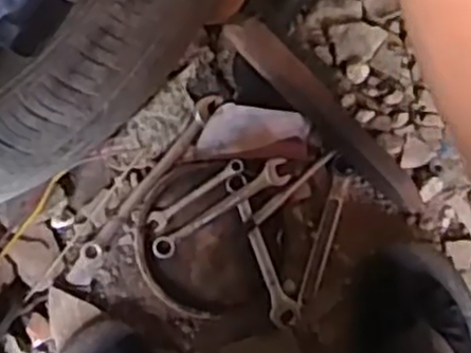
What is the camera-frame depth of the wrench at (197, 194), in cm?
69.6
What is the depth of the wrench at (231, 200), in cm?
69.8
